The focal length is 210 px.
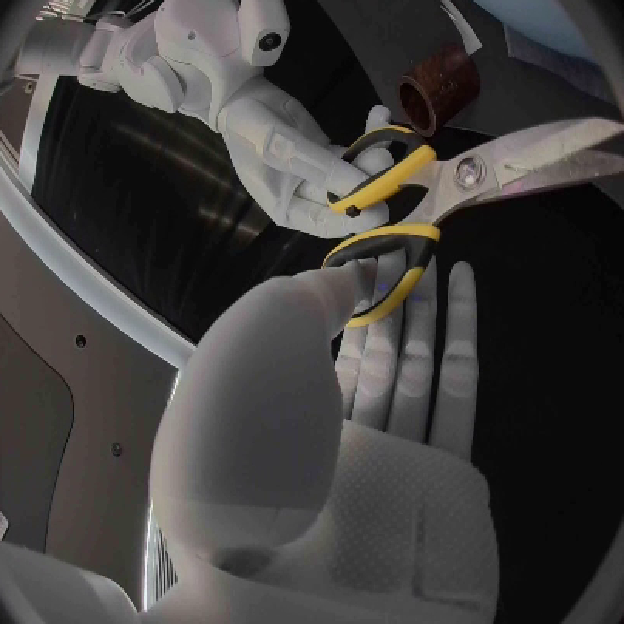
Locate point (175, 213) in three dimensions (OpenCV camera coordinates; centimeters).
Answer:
(-79.2, -46.5, 101.1)

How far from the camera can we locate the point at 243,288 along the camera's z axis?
4.350 feet

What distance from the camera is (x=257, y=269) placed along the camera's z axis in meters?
1.282

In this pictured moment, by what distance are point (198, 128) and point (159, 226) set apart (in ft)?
1.676

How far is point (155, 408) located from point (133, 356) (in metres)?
0.327

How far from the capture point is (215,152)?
90.2 cm

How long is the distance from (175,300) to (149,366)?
1.363ft

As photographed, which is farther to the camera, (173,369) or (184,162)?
(173,369)

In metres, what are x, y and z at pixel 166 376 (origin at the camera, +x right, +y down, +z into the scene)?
(-1.009, 0.350, 1.202)

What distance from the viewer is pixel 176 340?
1.261m

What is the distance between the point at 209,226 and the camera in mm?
1105

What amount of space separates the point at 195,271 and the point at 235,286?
0.924 feet

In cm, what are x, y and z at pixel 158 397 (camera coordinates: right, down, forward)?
(-104.0, 46.0, 113.2)

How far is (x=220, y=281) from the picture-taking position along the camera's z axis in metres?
1.292

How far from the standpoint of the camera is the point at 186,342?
1324 millimetres

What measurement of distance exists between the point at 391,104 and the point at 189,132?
3.228ft

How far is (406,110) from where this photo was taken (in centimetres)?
25.0

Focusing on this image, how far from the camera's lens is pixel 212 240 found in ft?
3.773

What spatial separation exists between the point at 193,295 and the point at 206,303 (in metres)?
0.099
